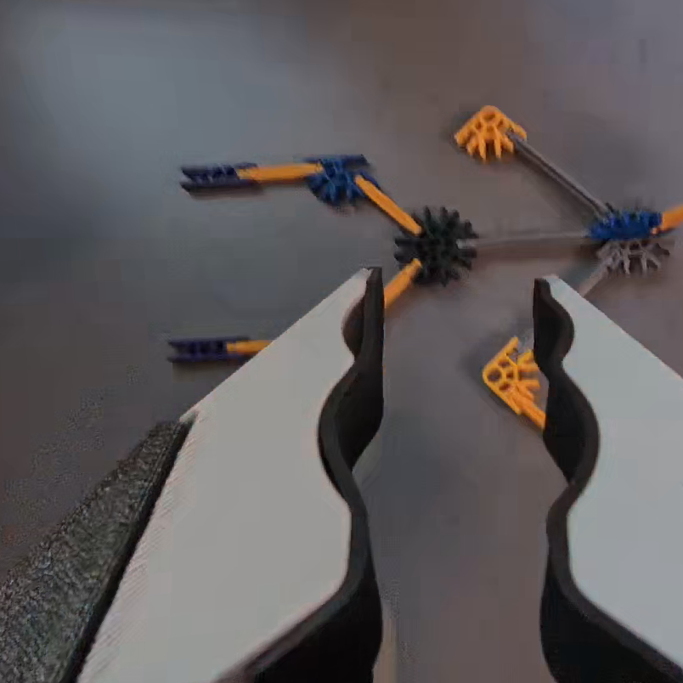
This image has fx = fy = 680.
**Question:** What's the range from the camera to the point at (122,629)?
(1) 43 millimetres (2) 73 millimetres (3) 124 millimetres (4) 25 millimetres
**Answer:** (2)

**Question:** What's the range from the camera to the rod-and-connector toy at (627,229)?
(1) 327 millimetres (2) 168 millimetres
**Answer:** (2)

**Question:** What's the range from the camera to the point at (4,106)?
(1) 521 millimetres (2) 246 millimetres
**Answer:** (2)

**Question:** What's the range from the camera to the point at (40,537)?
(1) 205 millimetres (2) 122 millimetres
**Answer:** (1)

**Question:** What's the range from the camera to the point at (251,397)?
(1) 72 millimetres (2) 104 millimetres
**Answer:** (2)

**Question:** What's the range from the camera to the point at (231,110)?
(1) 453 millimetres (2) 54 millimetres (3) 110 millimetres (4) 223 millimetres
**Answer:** (4)

